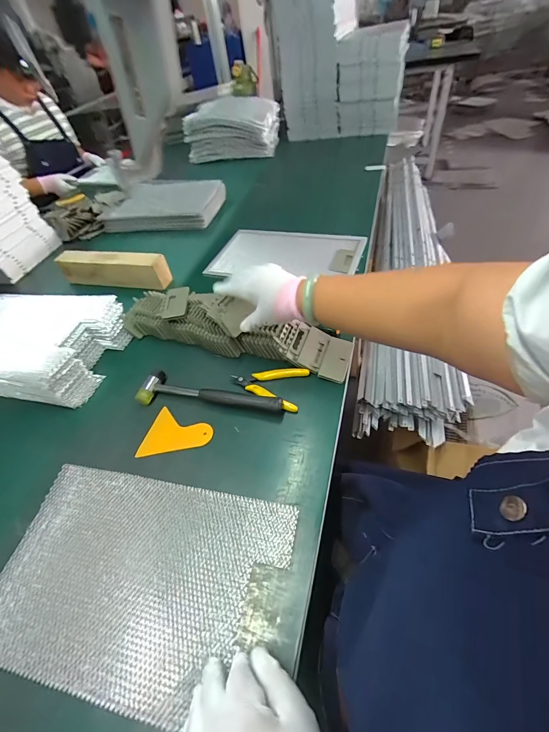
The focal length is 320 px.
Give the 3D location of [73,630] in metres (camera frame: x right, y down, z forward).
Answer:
(-0.209, 0.275, 0.335)

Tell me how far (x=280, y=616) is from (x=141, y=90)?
1.682ft

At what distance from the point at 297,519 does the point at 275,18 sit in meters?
1.379

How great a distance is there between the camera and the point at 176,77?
27.1 centimetres

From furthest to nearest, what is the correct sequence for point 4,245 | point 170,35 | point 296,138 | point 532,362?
point 296,138 > point 4,245 > point 170,35 > point 532,362

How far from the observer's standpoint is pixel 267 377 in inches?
20.40

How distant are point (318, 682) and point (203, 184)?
42.46 inches

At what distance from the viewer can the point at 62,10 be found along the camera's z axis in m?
0.277

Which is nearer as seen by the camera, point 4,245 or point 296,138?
point 4,245

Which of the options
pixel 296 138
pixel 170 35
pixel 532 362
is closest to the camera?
pixel 532 362

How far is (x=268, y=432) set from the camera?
465 millimetres

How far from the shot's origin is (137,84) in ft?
0.925

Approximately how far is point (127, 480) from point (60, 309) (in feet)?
1.233

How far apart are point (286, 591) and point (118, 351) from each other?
49.6 centimetres

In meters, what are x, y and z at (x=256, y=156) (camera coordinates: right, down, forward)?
(-0.072, -0.827, 1.272)

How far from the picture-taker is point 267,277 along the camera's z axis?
1.570ft

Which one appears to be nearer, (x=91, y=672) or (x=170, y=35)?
(x=170, y=35)

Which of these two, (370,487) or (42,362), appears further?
(42,362)

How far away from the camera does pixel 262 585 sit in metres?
0.343

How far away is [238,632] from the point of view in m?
0.320

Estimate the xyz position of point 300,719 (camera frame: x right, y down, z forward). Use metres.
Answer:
(0.019, 0.262, 0.239)

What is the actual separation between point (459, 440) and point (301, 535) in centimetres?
48.8

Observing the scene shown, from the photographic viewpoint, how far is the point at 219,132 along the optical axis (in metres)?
1.218
